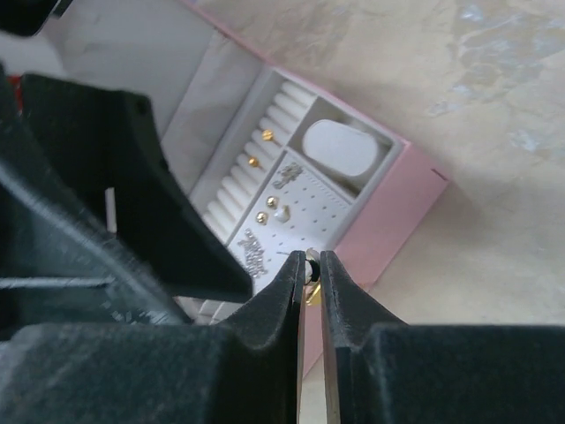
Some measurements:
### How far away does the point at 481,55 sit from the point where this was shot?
The camera is 30.3 cm from the point at 481,55.

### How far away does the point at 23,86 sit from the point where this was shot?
The camera is 15.7 cm from the point at 23,86.

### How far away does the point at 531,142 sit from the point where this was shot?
The camera is 26.0 cm from the point at 531,142.

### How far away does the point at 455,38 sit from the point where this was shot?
The camera is 32.3 cm from the point at 455,38.

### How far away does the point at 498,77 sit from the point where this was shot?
The camera is 28.9 cm from the point at 498,77.

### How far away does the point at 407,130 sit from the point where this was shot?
The camera is 33.6 cm from the point at 407,130.

